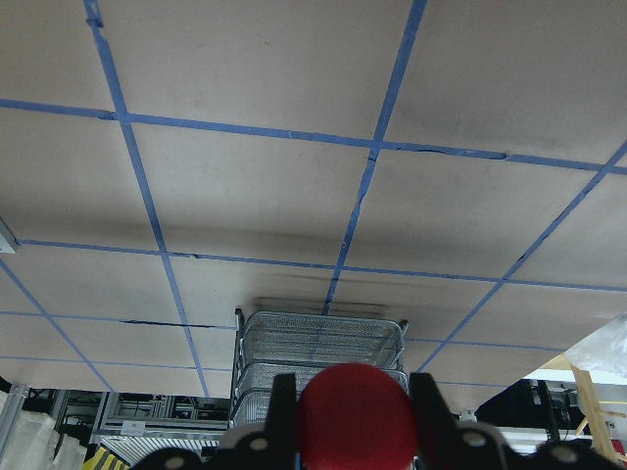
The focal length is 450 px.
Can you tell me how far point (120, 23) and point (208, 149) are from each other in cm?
13.8

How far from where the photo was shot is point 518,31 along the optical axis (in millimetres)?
343

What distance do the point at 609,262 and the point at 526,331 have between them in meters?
0.234

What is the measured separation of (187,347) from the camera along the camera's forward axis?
90.3 cm

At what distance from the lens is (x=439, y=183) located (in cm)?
48.6

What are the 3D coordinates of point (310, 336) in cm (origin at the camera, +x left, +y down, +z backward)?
(1.3, 17.4, -76.9)

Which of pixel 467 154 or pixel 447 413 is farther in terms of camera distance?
pixel 467 154

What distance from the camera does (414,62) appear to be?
14.43 inches

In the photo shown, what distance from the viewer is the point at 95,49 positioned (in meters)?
0.365

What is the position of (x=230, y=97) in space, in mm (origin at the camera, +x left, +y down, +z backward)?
(77, -121, -400)

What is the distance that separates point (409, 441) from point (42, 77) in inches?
16.39

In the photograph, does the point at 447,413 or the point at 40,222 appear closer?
the point at 447,413

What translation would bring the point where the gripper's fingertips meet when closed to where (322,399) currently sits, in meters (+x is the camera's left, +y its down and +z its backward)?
(0.010, -0.009, 0.025)

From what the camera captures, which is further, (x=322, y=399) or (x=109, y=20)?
(x=109, y=20)

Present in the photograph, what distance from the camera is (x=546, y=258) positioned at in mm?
602

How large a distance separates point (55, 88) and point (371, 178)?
1.013ft

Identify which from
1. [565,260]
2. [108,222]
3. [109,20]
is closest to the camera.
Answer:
[109,20]

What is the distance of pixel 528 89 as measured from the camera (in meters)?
0.385

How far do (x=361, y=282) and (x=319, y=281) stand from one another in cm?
6.1

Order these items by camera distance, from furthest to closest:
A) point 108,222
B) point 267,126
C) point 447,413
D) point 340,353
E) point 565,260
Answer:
point 340,353 → point 565,260 → point 108,222 → point 267,126 → point 447,413

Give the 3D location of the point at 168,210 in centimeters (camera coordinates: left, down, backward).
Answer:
(17.6, -2.9, -53.7)

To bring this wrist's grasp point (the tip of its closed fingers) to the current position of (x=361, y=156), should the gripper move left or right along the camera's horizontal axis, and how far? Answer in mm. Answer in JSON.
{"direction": "right", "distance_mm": 32}

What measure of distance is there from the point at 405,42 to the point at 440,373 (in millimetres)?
812

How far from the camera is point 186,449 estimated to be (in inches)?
4.31

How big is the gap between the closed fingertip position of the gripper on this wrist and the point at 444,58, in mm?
298

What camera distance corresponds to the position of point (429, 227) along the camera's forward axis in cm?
55.3

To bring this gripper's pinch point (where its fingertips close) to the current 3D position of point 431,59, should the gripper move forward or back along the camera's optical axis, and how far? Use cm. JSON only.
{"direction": "forward", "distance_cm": 20.4}
